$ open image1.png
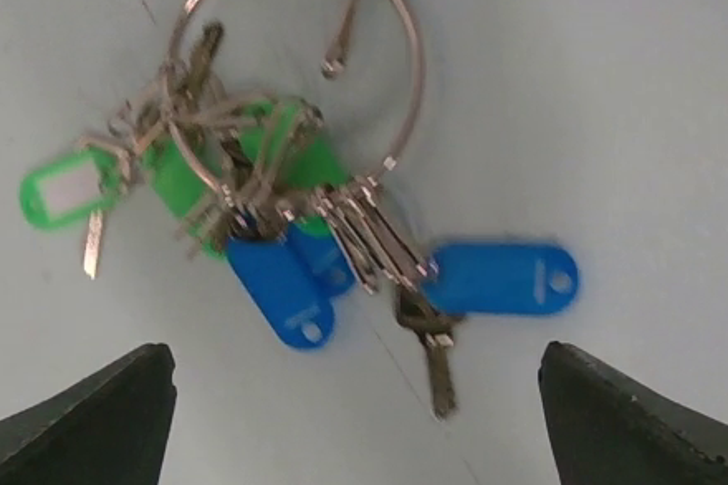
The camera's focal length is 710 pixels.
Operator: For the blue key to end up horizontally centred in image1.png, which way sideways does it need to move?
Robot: left
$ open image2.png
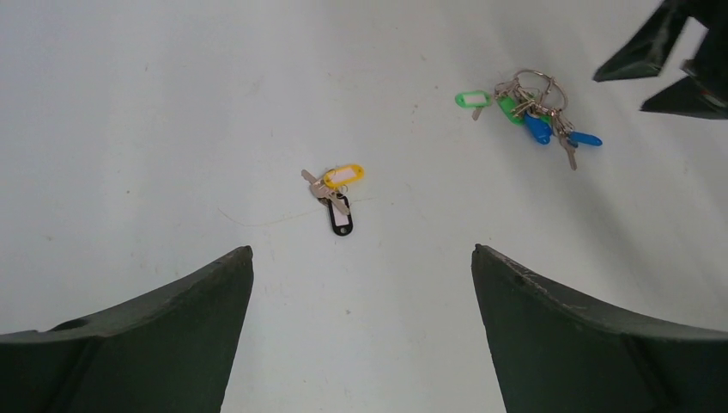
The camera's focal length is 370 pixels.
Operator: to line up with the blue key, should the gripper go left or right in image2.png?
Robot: right
